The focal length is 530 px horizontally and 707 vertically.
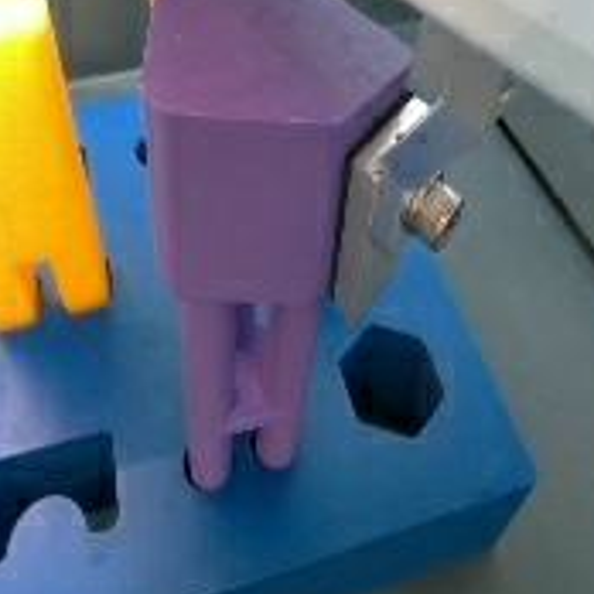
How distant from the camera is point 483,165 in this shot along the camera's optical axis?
38.2 centimetres

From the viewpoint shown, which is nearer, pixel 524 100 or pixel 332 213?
pixel 332 213

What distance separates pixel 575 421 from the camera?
0.28 meters

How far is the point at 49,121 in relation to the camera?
0.18 m

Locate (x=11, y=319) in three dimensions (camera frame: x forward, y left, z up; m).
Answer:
(0.222, 0.124, -0.007)

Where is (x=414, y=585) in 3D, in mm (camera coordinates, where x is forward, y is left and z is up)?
(235, -51, -94)

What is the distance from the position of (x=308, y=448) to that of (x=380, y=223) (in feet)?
0.35

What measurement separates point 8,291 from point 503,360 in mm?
250

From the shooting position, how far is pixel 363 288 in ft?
0.44

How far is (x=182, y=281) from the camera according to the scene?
0.432 feet

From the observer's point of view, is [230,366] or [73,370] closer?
[230,366]

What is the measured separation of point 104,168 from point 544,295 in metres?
0.26

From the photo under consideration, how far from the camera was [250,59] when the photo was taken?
117 mm

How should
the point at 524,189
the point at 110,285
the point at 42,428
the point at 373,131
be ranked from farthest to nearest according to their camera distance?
1. the point at 524,189
2. the point at 110,285
3. the point at 42,428
4. the point at 373,131

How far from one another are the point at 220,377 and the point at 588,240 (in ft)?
0.91

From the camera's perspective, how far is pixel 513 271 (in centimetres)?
33.2

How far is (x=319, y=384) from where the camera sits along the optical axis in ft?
0.73

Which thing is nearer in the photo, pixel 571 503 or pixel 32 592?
pixel 32 592

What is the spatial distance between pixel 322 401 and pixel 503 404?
0.244ft

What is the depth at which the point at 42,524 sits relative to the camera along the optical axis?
0.18m

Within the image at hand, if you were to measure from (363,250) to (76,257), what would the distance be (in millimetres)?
139

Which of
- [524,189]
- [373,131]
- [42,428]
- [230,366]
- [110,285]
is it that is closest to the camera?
[373,131]

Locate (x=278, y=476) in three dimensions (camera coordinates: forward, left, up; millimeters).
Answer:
(201, 7, -51)
